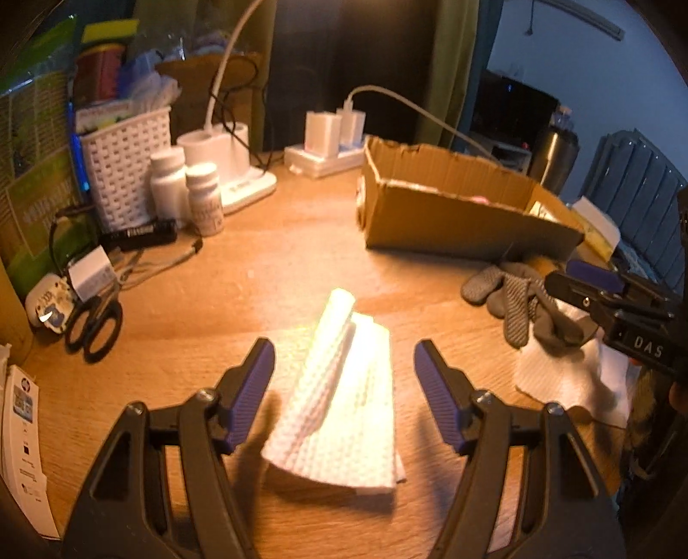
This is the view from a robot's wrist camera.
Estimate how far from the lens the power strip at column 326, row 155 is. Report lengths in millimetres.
approx. 316 millimetres

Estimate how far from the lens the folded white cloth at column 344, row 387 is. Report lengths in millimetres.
approx. 121 millimetres

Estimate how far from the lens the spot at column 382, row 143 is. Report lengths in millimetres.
approx. 270 millimetres

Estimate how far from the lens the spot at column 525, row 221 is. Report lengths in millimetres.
approx. 195 millimetres

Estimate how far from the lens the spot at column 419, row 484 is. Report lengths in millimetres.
approx. 101 millimetres

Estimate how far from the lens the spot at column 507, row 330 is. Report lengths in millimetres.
approx. 177 millimetres

